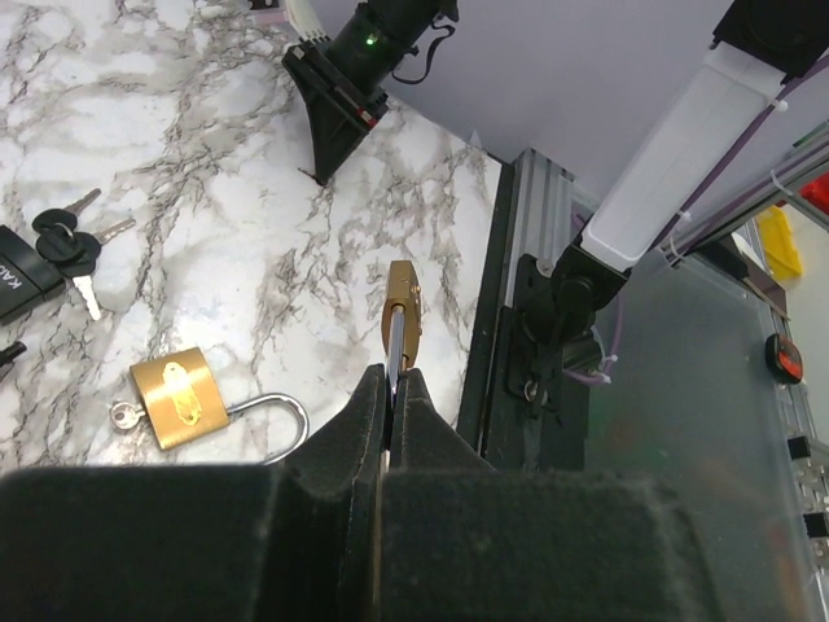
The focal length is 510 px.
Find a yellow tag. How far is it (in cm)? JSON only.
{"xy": [176, 385], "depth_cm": 37.2}
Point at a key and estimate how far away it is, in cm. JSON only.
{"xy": [65, 217], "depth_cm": 39.8}
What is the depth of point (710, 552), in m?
0.571
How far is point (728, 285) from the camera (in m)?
0.868
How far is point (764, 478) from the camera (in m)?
0.680
